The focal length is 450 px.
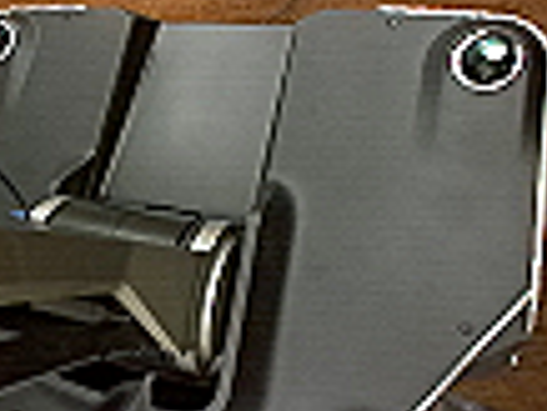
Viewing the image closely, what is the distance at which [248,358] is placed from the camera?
38.8cm

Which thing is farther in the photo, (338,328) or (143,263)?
(338,328)

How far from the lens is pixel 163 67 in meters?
0.522

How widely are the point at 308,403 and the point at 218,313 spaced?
115 mm

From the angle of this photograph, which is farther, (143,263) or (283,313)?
(283,313)

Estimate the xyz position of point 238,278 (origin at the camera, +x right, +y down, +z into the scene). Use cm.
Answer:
(-2.8, 5.8, 36.1)

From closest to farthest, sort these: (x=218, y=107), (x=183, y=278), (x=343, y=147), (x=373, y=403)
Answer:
(x=183, y=278) < (x=373, y=403) < (x=343, y=147) < (x=218, y=107)

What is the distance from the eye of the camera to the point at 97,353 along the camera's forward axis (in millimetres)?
260

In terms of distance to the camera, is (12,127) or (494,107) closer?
(494,107)

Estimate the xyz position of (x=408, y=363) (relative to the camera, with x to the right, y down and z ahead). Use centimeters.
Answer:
(10.8, 12.8, 37.9)

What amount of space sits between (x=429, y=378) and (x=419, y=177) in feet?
0.548

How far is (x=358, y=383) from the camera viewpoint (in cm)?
37.9

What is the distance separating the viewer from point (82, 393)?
1.271 feet

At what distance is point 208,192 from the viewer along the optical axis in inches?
18.14

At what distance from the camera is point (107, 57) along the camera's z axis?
495 mm

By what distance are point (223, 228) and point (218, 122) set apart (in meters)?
0.175

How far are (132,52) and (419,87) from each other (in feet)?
1.019

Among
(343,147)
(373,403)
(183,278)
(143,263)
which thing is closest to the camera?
(143,263)

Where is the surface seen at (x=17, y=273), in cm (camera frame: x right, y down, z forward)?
(-10.6, 2.8, 17.9)

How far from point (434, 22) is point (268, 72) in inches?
6.60

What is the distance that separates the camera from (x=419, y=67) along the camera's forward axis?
0.434 metres

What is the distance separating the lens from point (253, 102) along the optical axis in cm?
48.9

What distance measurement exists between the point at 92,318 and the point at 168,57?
13.65 inches
